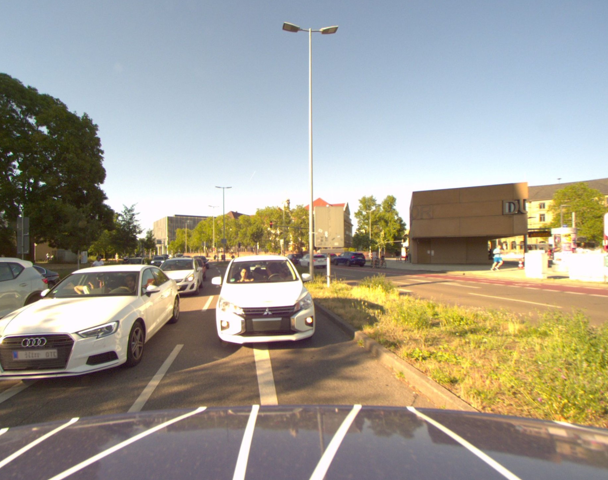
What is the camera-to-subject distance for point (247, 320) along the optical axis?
443 cm

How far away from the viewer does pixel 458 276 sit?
69.1 ft

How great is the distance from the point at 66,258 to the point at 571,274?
170 ft

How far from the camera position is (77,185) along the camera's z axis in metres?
26.1

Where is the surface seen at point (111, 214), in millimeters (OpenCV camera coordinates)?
(-22101, -2981, 31522)

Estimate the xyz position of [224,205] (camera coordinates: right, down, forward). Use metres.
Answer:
(-13.00, -5.52, 47.01)

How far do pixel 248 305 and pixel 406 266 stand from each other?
29.5 metres

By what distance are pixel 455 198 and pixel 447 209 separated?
1.22m

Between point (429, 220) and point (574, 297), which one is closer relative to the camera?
point (574, 297)

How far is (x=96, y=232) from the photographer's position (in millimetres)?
19872

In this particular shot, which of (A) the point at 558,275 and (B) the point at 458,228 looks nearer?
(A) the point at 558,275

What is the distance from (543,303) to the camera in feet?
34.2

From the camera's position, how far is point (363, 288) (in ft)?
36.8

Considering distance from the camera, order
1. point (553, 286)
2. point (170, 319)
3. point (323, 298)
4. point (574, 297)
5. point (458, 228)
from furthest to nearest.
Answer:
1. point (458, 228)
2. point (553, 286)
3. point (574, 297)
4. point (323, 298)
5. point (170, 319)

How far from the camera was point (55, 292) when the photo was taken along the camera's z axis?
4.25 m

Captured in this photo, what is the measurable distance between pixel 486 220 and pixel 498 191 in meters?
2.72

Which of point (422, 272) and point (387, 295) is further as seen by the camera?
point (422, 272)

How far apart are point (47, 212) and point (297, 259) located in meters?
25.4

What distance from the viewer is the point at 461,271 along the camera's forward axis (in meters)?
25.1

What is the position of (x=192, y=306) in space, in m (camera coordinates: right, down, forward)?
(-3.66, 2.16, 9.24)

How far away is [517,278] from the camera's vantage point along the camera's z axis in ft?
58.3

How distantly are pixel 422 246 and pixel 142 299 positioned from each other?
116 feet

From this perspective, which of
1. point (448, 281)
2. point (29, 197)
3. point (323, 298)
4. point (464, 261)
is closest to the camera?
point (323, 298)
